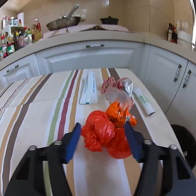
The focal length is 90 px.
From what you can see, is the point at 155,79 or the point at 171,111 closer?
the point at 171,111

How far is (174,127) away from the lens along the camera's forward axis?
32.2cm

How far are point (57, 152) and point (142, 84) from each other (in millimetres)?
298

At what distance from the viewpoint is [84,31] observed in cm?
44.4

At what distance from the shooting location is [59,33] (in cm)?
50.5

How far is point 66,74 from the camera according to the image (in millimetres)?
368

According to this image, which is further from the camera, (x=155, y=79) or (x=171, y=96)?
(x=155, y=79)

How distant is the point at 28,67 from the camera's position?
458 mm

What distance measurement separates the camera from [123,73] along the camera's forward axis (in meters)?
0.353

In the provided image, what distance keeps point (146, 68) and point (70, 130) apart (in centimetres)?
75.1

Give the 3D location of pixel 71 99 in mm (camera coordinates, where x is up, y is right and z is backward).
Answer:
(-2, -68, -232)

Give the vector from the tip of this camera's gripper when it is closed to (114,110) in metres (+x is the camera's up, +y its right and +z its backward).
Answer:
(0.020, 0.019, -0.013)

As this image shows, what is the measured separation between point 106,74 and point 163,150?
315 millimetres

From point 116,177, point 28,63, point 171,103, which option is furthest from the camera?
point 171,103

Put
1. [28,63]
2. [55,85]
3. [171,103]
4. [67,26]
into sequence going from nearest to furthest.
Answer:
[55,85] → [28,63] → [171,103] → [67,26]

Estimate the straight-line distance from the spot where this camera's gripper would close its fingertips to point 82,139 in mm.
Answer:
49

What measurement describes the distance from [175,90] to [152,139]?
0.516 m

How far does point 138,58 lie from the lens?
66.7 centimetres

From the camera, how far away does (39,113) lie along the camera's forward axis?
0.635ft

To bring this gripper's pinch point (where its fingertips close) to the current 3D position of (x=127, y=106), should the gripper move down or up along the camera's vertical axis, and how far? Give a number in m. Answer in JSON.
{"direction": "up", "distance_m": 0.023}

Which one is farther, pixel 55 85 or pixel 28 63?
pixel 28 63

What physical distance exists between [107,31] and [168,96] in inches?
23.60

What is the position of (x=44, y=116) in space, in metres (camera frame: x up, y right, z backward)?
(-0.042, -0.125, -0.186)

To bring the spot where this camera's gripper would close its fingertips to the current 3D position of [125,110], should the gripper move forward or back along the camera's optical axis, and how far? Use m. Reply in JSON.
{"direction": "forward", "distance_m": 0.019}

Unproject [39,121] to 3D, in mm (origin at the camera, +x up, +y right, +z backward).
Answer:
(-52, -132, -174)

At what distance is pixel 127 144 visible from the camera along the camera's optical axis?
95 millimetres

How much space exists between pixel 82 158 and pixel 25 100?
265 mm
